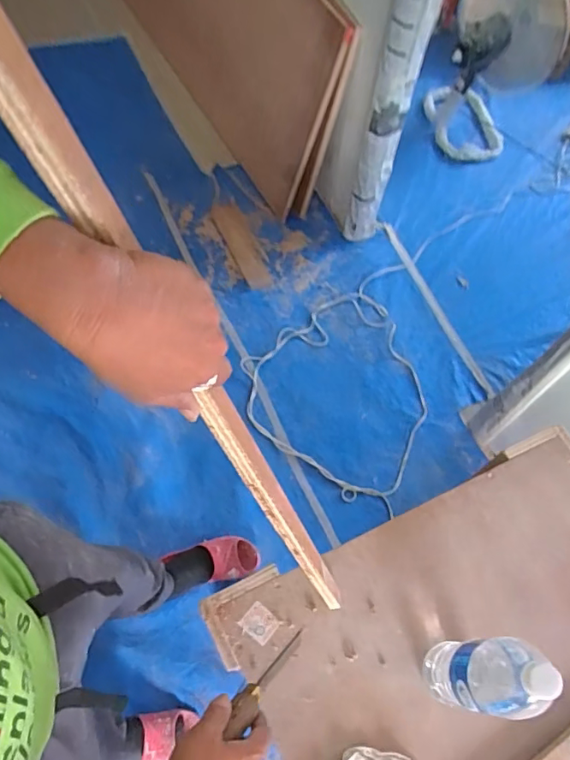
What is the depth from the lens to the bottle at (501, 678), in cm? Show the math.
Edges: (424, 678), (562, 678)
Physical size across the view ≈ 15.3 cm
Apparent size = 562 - 424 = 138 px
Focal length ≈ 520 px
Distance = focal length * physical size / apparent size = 520 * 15.3 / 138 = 57.7 cm
